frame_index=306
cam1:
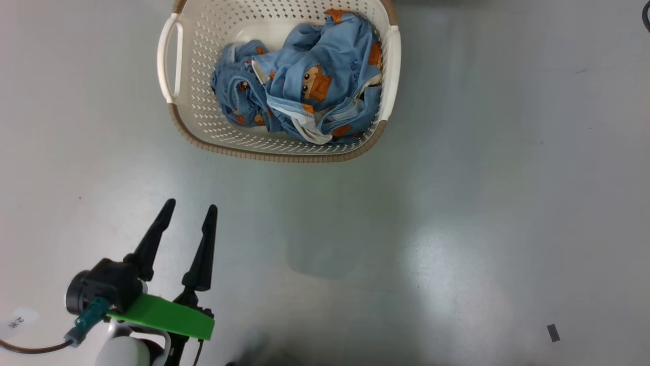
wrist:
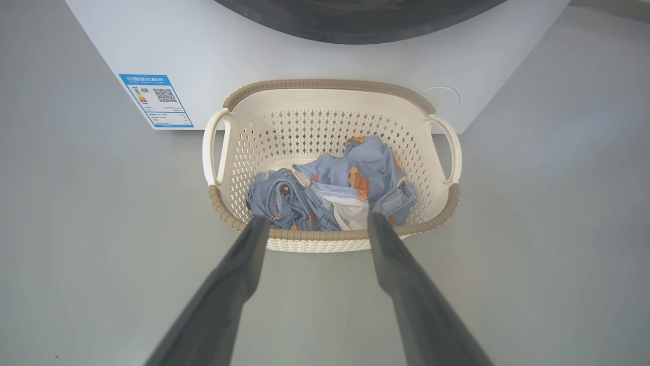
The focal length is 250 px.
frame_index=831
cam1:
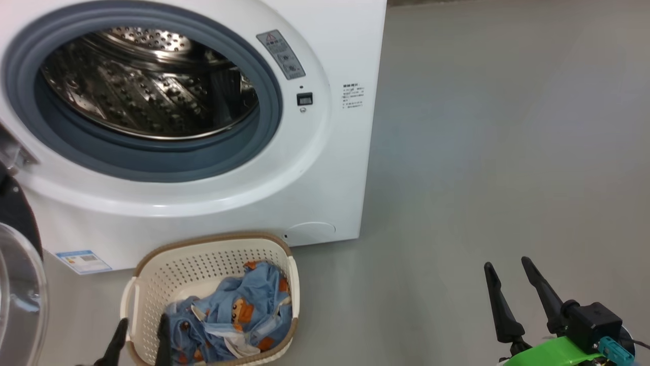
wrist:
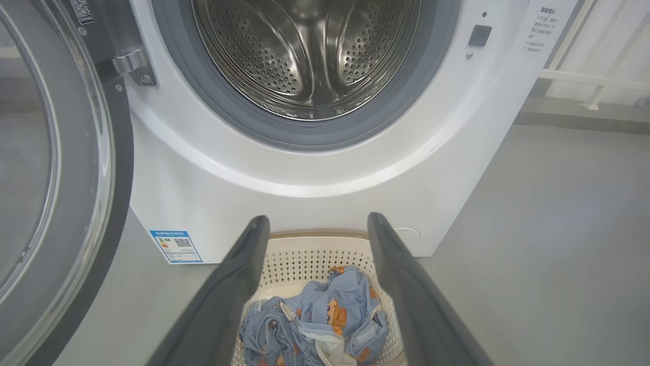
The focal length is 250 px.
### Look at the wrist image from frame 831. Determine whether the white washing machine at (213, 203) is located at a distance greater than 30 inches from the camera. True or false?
false

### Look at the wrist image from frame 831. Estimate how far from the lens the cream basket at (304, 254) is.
18.7 inches

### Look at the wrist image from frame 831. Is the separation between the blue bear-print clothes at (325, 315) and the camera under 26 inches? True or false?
true

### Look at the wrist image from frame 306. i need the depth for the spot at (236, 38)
11.4 inches

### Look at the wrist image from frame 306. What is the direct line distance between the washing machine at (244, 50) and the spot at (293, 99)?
3.5 inches

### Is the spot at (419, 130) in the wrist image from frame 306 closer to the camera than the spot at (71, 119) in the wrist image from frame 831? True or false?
false

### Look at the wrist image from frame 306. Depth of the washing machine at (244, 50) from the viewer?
12.0 inches

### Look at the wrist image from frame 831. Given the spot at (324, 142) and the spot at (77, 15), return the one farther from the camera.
the spot at (324, 142)

